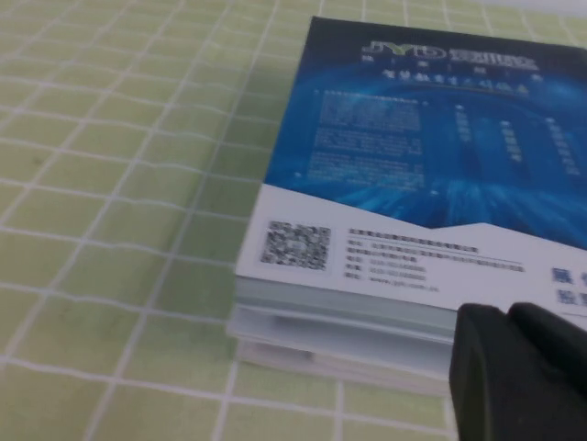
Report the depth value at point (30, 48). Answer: The depth is 18.6 inches.
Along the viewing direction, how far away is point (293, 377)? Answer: Roughly 9.8 inches.
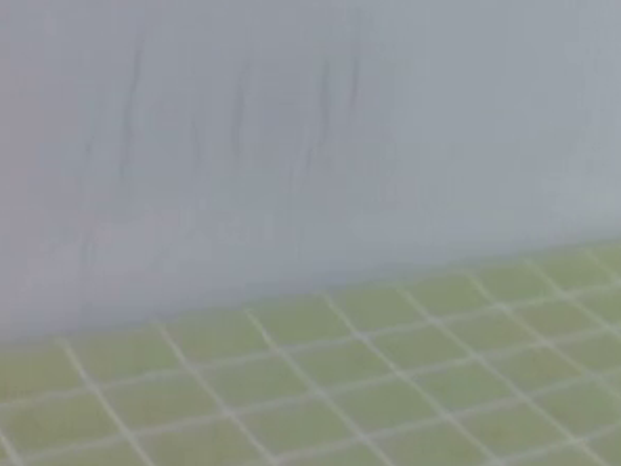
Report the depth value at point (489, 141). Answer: The depth is 27.9 inches.
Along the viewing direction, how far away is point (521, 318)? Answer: Roughly 27.3 inches.
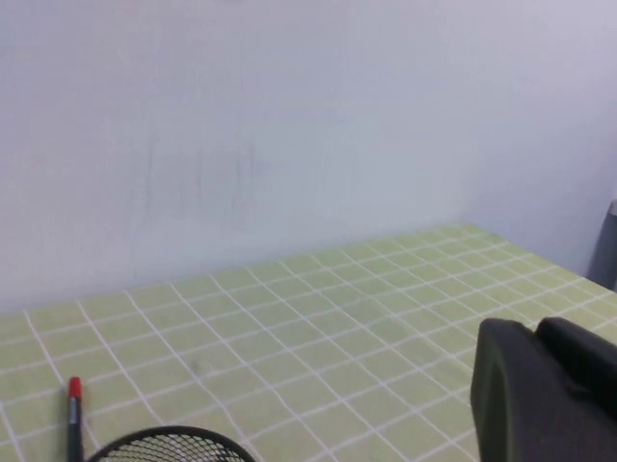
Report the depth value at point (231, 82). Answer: The depth is 23.3 inches.
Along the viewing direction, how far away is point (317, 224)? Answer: Roughly 29.3 inches.
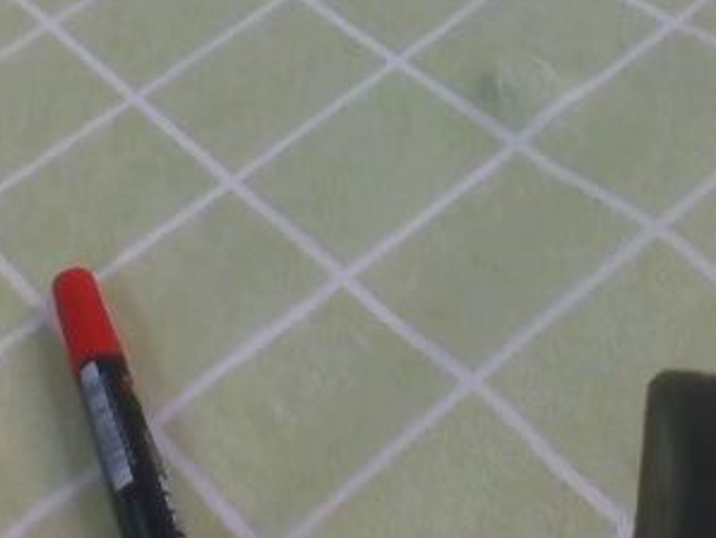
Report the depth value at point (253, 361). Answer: The depth is 11.2 inches.
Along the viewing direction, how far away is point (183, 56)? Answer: Roughly 13.5 inches.
